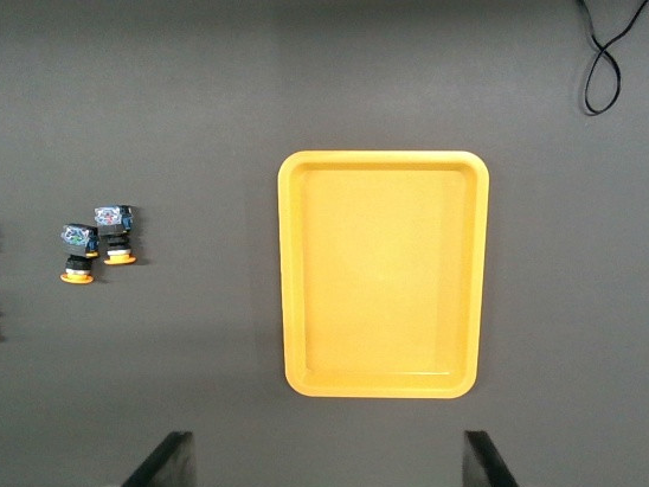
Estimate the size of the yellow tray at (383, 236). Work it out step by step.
True size ≈ 33.2 cm
Edges: (383, 152), (383, 396)
Apparent size = 396 − 152 = 244 px
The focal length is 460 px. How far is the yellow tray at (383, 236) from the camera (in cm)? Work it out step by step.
Distance from the camera = focal length × true size ÷ apparent size = 460 × 33.2 ÷ 244 = 62.6 cm
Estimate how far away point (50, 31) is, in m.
0.58
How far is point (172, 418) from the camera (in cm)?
69.9
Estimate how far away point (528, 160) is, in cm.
58.8
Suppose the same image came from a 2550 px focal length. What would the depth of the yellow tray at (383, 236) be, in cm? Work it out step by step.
Distance from the camera = focal length × true size ÷ apparent size = 2550 × 33.2 ÷ 244 = 347.0 cm
